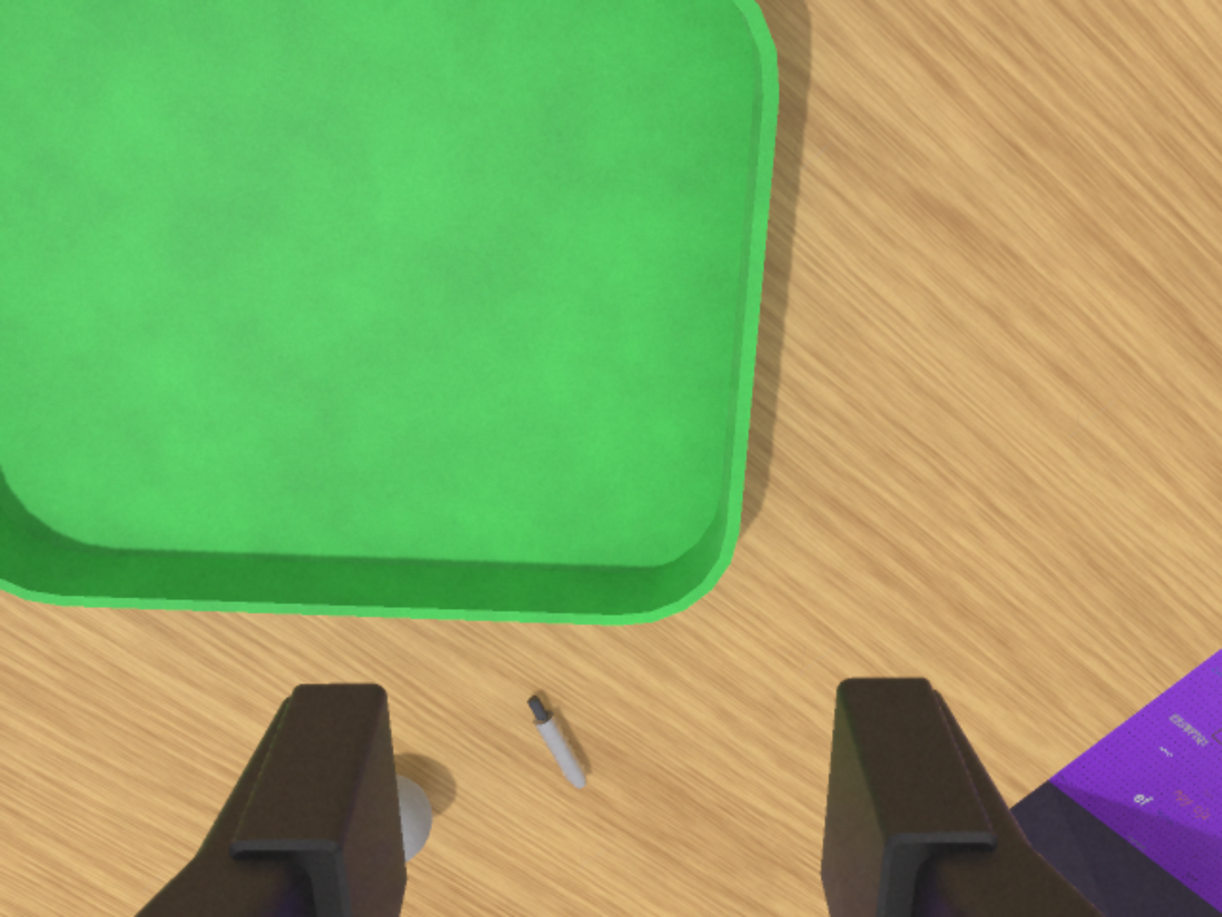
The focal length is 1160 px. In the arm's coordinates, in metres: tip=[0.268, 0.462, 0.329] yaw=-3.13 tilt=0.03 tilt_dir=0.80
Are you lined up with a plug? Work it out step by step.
Plug: at (558, 744)
Going straight down, the gripper lands at: (628, 124)
Gap right in the picture ~ -0.030 m
Gap up in the picture ~ -0.264 m
Picture right, in the arm's axes = (cos(yaw), sin(yaw)) = (cos(-3.13), sin(-3.13)) = (-1.000, -0.012)
Picture up, in the arm's axes = (-sin(yaw), cos(yaw)) = (0.012, -1.000)
Move = gap right * picture right + gap up * picture up = -0.030 * (-1.000, -0.012) + (-0.264) * (0.012, -1.000) = (0.027, 0.264) m
Target = tip + move = (0.268, 0.462) + (0.027, 0.264) = (0.295, 0.726) m
Length of the move = sqrt(0.027**2 + 0.264**2) = 0.265 m
Lined up (within 0.02 m)? 0.265 >= 0.02, so no
